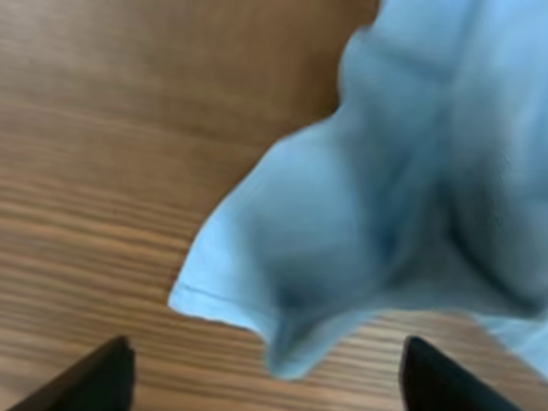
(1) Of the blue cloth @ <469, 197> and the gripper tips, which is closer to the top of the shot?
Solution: The blue cloth @ <469, 197>.
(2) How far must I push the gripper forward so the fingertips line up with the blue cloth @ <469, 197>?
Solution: 4.5 in.
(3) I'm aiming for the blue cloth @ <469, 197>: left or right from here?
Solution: Right.
